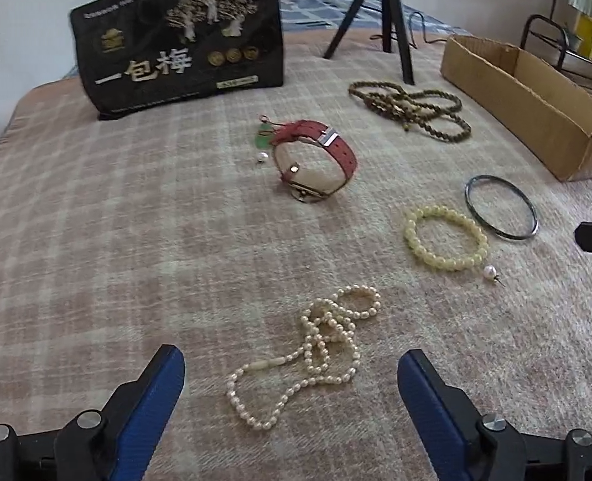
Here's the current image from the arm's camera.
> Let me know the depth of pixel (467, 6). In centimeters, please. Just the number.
148.9
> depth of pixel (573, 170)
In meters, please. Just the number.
0.251
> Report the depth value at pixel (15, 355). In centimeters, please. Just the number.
16.0
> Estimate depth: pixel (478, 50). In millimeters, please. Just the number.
403
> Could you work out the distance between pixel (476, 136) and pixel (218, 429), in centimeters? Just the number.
34.7
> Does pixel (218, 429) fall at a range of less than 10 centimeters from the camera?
nope
